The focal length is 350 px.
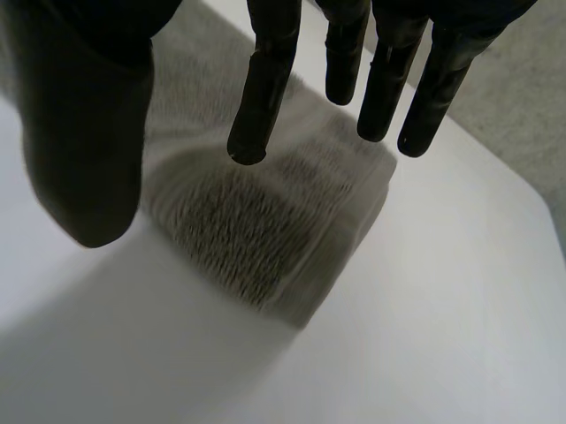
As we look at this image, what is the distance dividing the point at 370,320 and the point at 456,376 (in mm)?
64

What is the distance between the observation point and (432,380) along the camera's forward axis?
18.7cm

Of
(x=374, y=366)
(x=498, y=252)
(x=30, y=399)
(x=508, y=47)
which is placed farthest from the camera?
(x=508, y=47)

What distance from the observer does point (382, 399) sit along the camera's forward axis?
0.16 metres

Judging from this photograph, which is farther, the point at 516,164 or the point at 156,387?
the point at 516,164

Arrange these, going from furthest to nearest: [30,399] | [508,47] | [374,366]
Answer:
[508,47]
[374,366]
[30,399]

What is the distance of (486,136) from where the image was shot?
0.59 meters

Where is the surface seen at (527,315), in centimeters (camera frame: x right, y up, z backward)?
(20.2, -8.7, -28.1)

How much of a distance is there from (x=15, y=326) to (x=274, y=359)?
9.6 centimetres

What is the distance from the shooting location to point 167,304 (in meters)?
0.14

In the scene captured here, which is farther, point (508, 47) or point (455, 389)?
point (508, 47)

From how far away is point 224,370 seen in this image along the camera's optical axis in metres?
0.14

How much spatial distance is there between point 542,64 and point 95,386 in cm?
65.8

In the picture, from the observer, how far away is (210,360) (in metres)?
0.14

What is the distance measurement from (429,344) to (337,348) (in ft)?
0.23

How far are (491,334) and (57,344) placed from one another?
0.26 m

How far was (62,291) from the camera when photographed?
12.7 centimetres

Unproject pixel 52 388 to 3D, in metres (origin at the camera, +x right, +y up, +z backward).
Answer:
(-0.073, -0.058, -0.111)

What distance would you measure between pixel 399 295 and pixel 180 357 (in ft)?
0.46

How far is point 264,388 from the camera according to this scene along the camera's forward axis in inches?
5.49

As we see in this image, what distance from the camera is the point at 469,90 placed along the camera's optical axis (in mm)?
569

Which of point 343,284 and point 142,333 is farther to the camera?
point 343,284

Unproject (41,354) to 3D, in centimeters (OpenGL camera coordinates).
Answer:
(-7.9, -4.8, -11.4)
